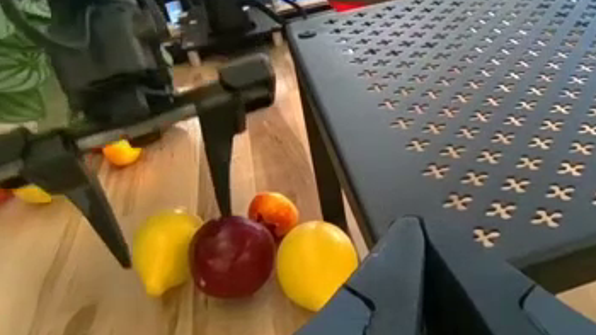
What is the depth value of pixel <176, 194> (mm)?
464 millimeters or so.
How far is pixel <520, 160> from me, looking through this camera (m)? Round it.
I'd estimate 0.15 meters.
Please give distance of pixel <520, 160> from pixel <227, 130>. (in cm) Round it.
~24 centimeters
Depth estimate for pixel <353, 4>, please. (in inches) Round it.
Roughly 24 inches from the viewpoint.
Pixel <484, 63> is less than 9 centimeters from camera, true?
No
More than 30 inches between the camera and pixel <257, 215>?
No
